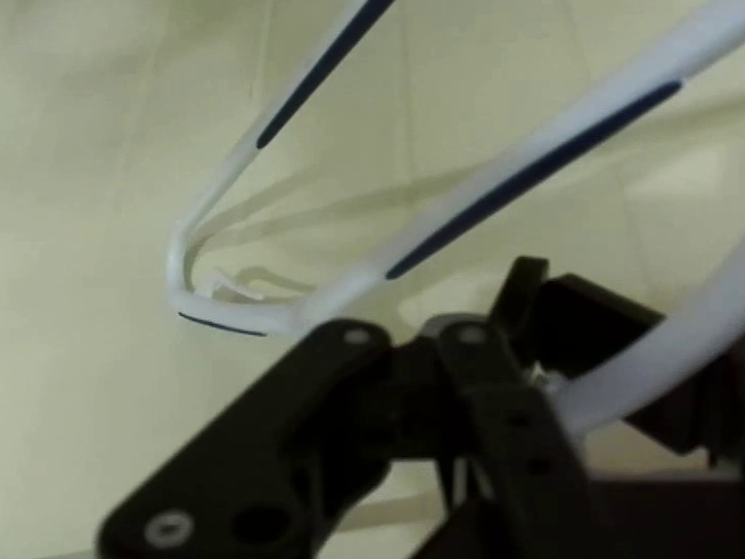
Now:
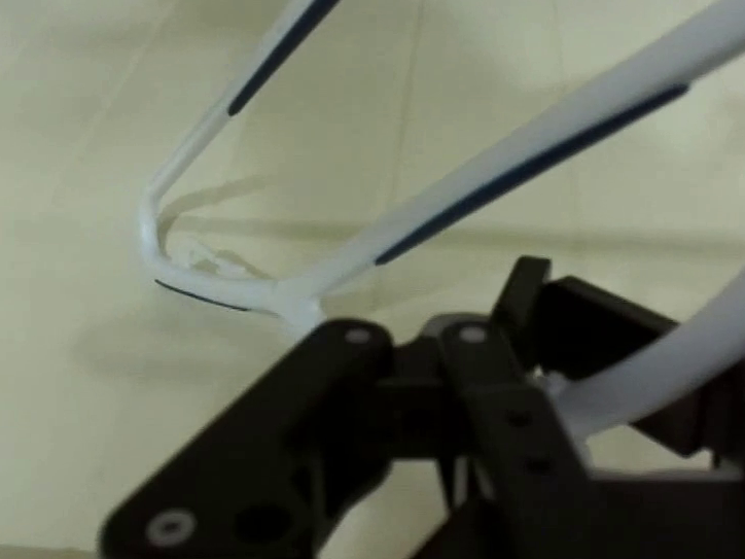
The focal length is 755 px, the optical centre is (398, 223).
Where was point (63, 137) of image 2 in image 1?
[97, 175]
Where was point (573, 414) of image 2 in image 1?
on the gripper
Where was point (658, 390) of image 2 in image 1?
on the gripper
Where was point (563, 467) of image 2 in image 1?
on the gripper
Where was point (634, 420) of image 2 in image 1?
on the gripper
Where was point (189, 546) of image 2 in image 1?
on the gripper
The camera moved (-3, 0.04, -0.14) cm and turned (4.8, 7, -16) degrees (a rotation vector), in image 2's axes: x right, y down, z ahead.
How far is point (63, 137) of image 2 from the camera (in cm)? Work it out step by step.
In image 1: (97, 175)
Lens distortion: small
With the camera's turn undone = (97, 175) rotated by (-4.8, -7, 16) degrees = (6, 138)
Disparity in x = 6 - 63 = -57 px
Pixels from centre = 6 - 398 = -392 px
Depth = (focal length * move right - pixels from centre * move ahead) / disparity = (755 * (-3) - (-392) * (-0.14)) / (-57) = (-2265 - 54.88) / (-57) = -2319.88 / (-57) = 40.7 cm
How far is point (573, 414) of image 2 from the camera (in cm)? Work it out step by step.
In image 1: it moves with the camera, so can't triangulate
Depth ~ 9.9 cm
